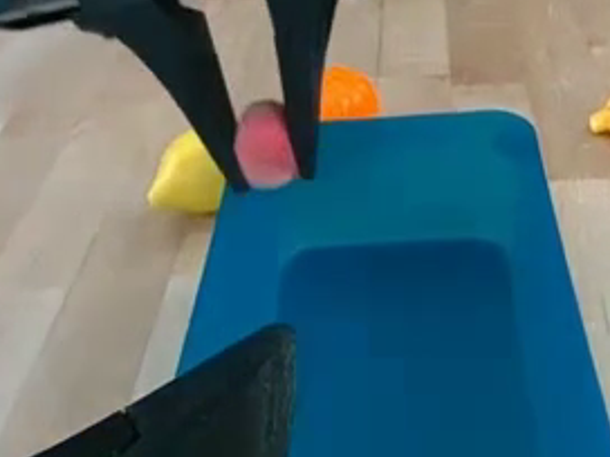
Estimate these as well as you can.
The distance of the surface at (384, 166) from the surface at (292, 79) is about 0.097 m.
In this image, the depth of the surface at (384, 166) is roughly 0.335 m.
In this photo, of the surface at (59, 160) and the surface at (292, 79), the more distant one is the surface at (59, 160).
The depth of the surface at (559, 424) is 0.239 m.
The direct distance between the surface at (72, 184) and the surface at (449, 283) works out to 0.226 m.
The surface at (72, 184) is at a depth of 0.430 m.
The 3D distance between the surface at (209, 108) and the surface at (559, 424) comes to 0.163 m.
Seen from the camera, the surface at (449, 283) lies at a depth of 0.324 m.
